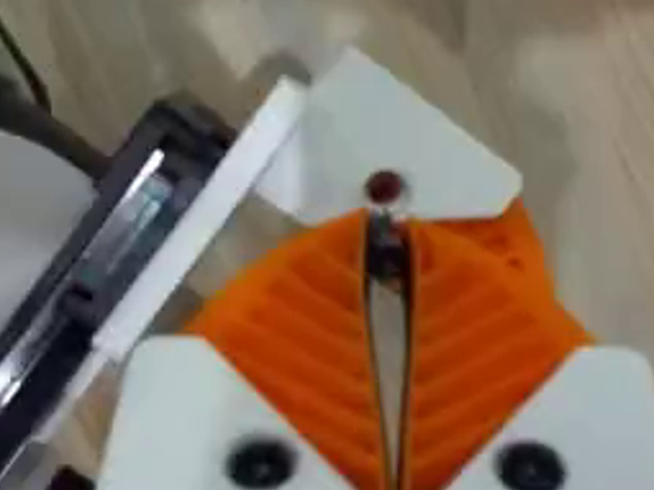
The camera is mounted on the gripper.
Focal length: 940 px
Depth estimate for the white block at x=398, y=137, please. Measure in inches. 8.3 inches
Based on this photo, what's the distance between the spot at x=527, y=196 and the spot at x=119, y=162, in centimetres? 21.5 centimetres
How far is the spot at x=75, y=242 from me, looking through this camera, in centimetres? 20.9 centimetres
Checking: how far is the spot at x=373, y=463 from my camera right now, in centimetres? 12.0 centimetres
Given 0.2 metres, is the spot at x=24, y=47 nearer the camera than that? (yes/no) no
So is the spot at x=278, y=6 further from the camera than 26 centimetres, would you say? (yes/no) yes
